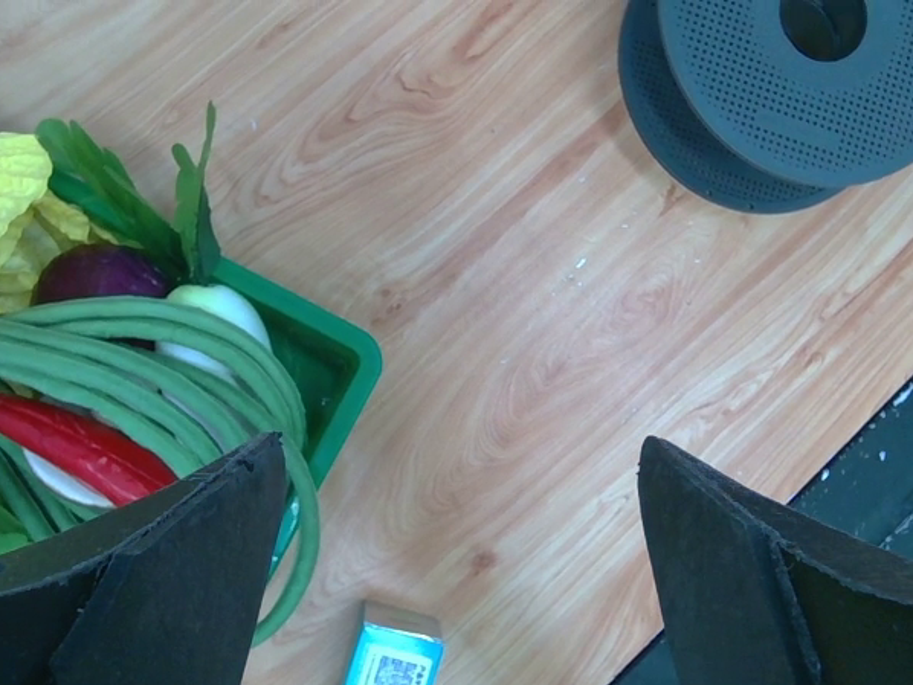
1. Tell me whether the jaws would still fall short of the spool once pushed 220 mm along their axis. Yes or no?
yes
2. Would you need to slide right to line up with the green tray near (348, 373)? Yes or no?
no
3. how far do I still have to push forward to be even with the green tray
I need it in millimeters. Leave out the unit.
154
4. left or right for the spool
right
